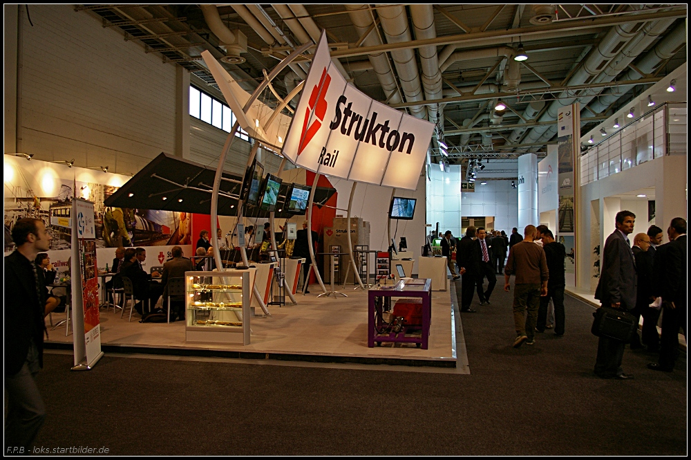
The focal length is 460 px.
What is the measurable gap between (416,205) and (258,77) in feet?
23.3

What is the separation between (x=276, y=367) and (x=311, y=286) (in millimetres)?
7392

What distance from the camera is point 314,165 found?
6.15 meters

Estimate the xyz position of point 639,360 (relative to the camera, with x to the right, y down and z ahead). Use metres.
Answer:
(3.45, 1.53, 5.44)

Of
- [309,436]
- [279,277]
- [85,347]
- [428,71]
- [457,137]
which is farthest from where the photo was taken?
[457,137]

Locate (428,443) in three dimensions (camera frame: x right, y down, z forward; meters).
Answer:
(0.58, 1.49, 3.24)

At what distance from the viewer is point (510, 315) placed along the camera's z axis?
8414 millimetres

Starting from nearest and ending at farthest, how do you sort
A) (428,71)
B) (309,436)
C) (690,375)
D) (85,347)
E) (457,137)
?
1. (309,436)
2. (690,375)
3. (85,347)
4. (428,71)
5. (457,137)

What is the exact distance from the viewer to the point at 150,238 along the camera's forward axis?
1207cm

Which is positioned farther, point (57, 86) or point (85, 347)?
point (57, 86)

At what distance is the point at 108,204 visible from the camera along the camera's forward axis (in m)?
7.10

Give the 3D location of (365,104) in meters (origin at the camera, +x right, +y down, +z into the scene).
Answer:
(0.31, -1.90, 7.06)

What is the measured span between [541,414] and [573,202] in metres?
9.49

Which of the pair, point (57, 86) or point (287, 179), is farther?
point (287, 179)

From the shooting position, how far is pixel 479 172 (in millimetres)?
29500

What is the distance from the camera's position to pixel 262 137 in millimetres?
6805

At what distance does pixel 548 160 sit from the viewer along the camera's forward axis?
661 inches

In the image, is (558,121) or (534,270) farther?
(558,121)

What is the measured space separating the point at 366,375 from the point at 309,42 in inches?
163

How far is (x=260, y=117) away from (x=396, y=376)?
4621 millimetres

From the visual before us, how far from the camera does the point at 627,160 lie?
9.58 m

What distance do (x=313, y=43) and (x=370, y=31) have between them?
4.07 metres

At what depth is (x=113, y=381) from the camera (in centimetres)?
466
